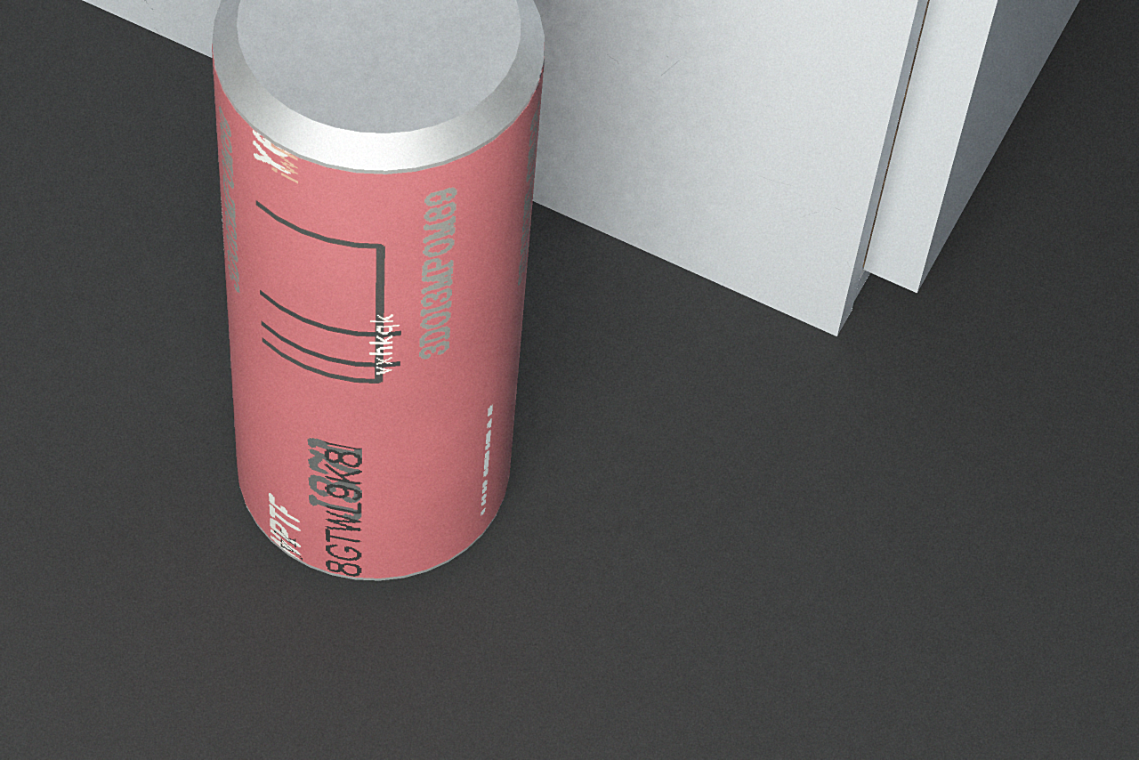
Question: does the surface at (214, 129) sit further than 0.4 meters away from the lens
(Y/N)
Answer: Y

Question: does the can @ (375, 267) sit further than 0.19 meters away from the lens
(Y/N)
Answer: Y

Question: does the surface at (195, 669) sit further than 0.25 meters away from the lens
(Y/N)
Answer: Y

